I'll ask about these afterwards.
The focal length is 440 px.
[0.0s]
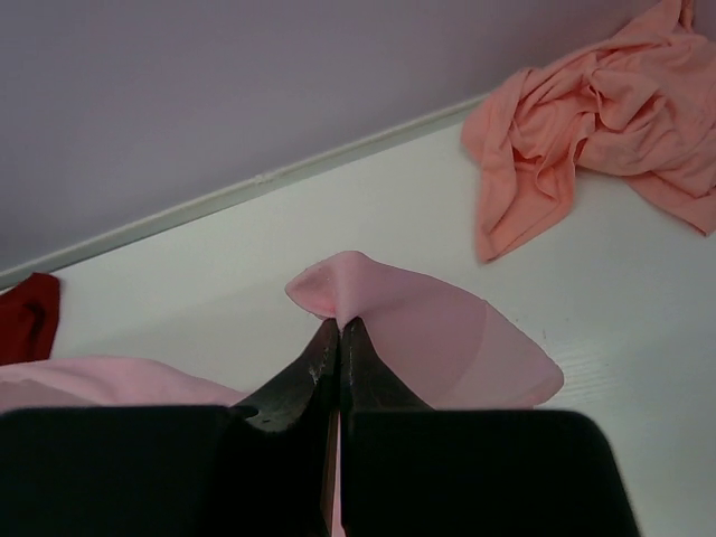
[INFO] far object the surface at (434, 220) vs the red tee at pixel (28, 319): the red tee at pixel (28, 319)
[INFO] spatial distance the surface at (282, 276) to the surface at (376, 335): 0.422 m
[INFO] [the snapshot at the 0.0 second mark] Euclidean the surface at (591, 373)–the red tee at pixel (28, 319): 0.735 m
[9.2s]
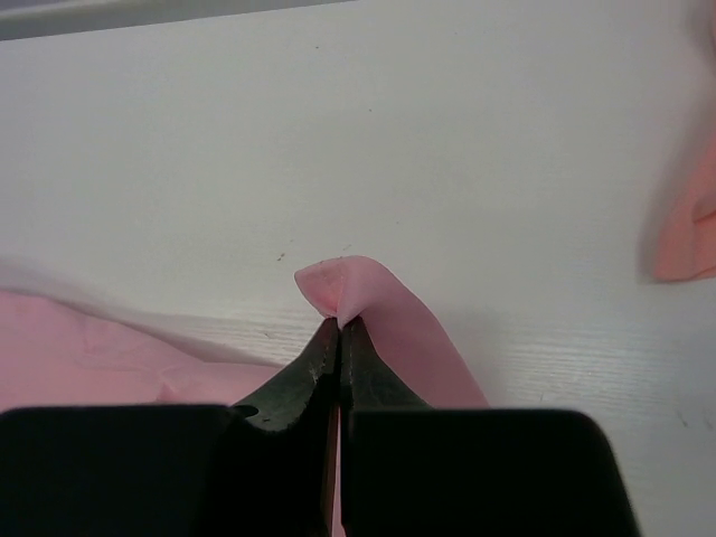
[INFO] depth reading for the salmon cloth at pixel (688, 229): 0.214 m
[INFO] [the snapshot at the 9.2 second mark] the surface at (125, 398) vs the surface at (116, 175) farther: the surface at (116, 175)
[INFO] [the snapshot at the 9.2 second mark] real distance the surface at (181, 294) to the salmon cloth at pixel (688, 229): 0.298 m
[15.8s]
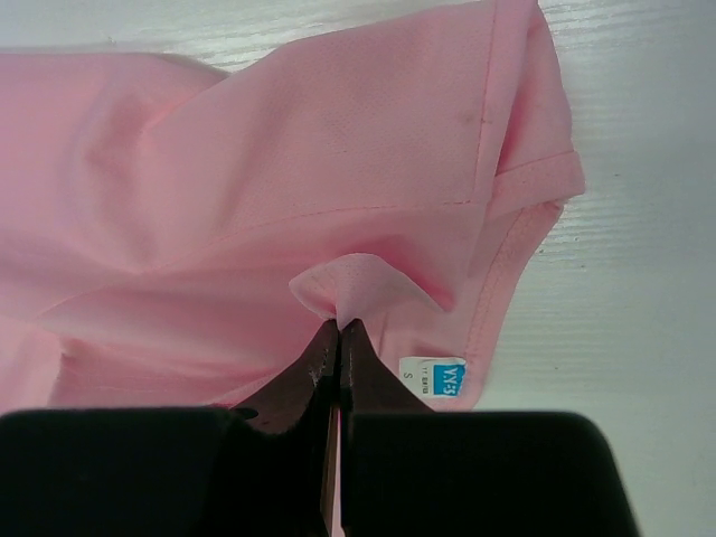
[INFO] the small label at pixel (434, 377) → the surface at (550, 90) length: 0.124 m
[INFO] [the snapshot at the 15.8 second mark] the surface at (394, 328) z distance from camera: 0.187 m
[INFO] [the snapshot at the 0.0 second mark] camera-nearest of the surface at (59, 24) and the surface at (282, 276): the surface at (59, 24)
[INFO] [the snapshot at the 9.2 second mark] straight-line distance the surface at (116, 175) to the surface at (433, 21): 0.260 m
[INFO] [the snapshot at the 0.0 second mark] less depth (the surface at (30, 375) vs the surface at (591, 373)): the surface at (30, 375)
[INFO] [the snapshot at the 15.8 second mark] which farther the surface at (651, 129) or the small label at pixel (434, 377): the small label at pixel (434, 377)
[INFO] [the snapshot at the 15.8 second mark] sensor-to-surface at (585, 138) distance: 0.152 m
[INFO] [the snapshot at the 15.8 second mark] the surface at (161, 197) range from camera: 0.178 m
